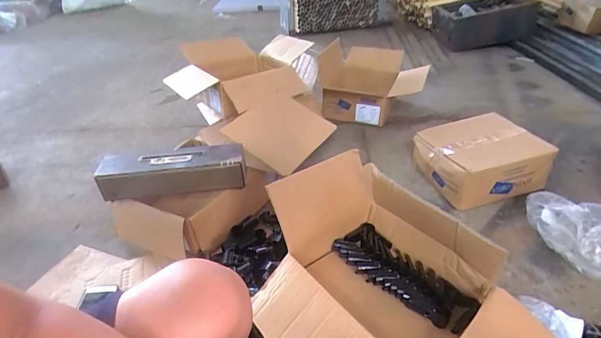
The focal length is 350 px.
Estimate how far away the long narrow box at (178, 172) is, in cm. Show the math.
Edge pixels: (94, 180), (245, 165)
Real size ≈ 42.4 cm
Size in pixels = sqrt((245 - 94)^2 + (180 - 165)^2) = 152 px
Depth = focal length * real size / size in pixels = 350 * 42.4 / 152 = 97.6 cm
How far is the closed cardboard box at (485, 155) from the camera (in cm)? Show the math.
Edge pixels: (424, 177), (553, 145)
Real size ≈ 43.4 cm
Size in pixels = sqrt((553 - 424)^2 + (177 - 145)^2) = 133 px
Depth = focal length * real size / size in pixels = 350 * 43.4 / 133 = 114.2 cm
